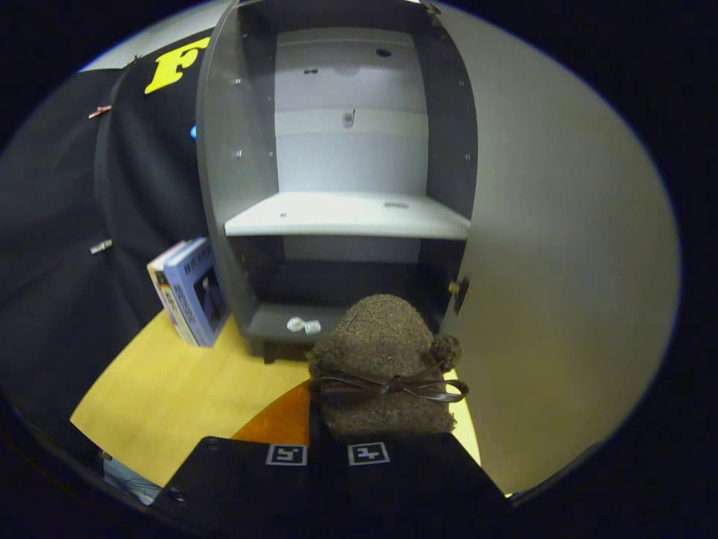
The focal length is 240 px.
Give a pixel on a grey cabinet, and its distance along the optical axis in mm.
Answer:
[346,215], 313 mm

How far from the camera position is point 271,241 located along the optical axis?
0.48m

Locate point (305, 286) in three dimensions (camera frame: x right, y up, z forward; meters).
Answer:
(-0.108, -0.039, 0.488)

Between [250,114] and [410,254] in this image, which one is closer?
[250,114]

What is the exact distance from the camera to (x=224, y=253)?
0.29 meters

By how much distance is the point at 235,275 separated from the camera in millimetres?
326

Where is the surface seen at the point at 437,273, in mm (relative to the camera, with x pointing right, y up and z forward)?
(145, -8, 439)

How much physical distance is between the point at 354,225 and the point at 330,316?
0.20 m

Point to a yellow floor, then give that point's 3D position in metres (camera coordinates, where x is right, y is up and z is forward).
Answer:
(173,397), at (-0.343, -0.277, 0.301)

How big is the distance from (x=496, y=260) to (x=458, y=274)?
10.1 cm

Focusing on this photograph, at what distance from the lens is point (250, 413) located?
0.32m

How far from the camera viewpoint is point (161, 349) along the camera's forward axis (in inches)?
15.88

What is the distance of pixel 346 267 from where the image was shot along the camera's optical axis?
0.57m

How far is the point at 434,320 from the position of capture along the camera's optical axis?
401mm

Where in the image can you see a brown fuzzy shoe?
[384,352]

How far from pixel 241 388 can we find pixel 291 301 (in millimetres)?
215

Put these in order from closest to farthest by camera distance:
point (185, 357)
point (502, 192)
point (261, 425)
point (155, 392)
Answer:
1. point (261, 425)
2. point (502, 192)
3. point (155, 392)
4. point (185, 357)

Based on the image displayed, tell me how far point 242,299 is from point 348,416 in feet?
1.03

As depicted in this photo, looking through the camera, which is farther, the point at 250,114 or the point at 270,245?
the point at 270,245

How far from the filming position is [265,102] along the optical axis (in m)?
0.36

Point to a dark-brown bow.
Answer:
(390, 387)
